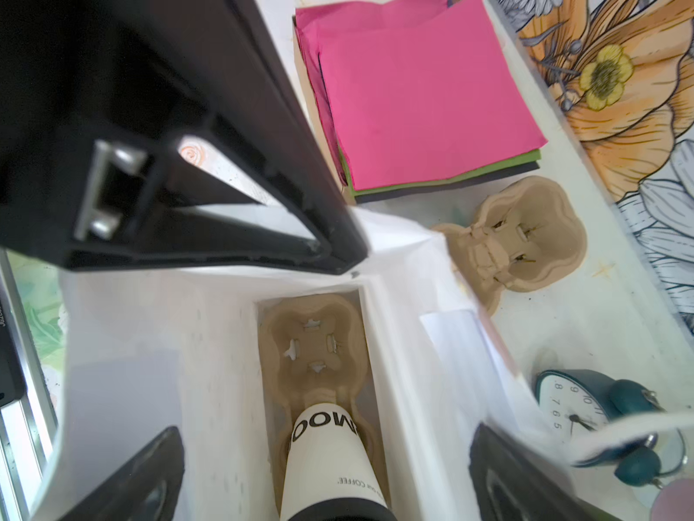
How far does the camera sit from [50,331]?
0.992ft

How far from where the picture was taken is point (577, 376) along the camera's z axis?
30.6 centimetres

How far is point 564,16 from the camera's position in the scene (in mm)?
414

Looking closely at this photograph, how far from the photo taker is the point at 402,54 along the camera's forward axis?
0.360 m

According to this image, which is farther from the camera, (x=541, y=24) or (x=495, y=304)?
(x=541, y=24)

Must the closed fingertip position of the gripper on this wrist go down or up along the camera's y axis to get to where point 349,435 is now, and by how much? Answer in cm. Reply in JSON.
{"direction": "down", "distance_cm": 8.4}

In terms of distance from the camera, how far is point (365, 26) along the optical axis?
36.8 cm

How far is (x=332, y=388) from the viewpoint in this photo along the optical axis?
0.289 metres

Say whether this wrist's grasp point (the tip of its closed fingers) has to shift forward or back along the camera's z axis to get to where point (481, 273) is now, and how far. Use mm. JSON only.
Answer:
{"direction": "forward", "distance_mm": 218}

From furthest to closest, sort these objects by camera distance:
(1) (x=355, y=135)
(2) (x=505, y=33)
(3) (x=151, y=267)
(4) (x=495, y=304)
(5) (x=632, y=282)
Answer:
(2) (x=505, y=33), (5) (x=632, y=282), (1) (x=355, y=135), (4) (x=495, y=304), (3) (x=151, y=267)

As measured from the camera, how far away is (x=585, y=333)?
1.219 ft

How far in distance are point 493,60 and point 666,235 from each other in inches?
11.63

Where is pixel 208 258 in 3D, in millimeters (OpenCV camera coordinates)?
(-40, 0, 82)

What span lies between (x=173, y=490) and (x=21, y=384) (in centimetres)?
37.2

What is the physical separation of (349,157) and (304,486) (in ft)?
0.886

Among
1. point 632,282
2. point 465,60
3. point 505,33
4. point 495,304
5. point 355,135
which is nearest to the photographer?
point 495,304

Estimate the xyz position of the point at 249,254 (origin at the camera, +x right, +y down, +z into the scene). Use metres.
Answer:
(-0.029, -0.001, 0.085)

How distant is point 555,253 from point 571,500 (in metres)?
0.327

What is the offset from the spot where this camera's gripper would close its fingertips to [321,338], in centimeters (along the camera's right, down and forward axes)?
(-2.1, 2.5, 21.9)

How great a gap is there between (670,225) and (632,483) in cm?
29.3

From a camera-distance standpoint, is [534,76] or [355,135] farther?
[534,76]

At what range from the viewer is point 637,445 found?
26.3cm

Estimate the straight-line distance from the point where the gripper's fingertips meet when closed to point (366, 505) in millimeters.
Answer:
123

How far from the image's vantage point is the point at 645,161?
15.29 inches

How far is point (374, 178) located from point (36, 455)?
17.68 inches

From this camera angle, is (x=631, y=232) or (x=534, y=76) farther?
(x=534, y=76)

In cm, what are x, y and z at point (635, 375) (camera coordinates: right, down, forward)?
(34.3, 13.0, 36.9)
